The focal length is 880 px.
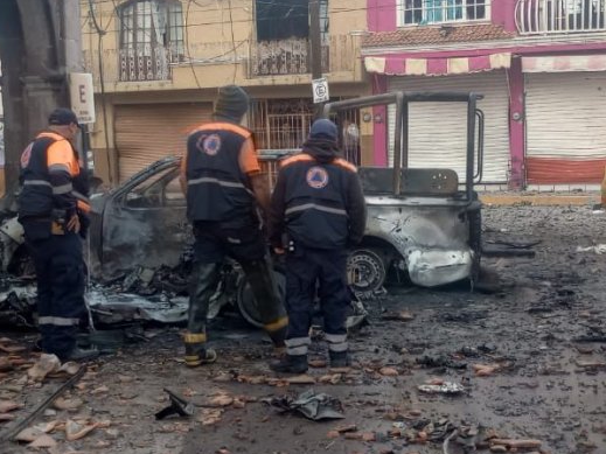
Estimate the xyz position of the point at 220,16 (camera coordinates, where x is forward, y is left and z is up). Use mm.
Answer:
(25785, 2448, 6207)

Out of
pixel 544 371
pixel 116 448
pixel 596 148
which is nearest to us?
pixel 116 448

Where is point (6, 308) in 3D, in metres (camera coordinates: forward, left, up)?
(7.48, 2.52, -0.69)

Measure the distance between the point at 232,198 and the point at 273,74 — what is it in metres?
19.1

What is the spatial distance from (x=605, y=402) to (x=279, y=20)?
71.0 ft

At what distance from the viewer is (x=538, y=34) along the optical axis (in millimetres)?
22116

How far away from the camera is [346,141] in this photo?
2404 cm

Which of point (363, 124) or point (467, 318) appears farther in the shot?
point (363, 124)

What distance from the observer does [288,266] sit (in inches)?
246

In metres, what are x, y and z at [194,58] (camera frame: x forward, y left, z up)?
(25.91, 3.22, 4.98)

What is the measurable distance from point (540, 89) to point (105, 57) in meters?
13.0

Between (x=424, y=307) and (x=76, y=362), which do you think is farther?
(x=424, y=307)

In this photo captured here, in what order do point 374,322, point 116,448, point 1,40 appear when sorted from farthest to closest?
1. point 1,40
2. point 374,322
3. point 116,448

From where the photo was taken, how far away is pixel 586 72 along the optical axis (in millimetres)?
22535

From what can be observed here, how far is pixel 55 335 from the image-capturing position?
21.2 ft

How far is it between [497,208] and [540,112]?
5445 millimetres

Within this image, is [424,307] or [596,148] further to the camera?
[596,148]

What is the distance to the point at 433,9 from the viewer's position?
23.9 metres

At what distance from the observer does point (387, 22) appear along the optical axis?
24.2 m

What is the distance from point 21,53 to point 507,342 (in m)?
6.91

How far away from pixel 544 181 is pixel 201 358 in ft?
60.5

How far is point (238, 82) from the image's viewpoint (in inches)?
994

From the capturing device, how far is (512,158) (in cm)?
2343
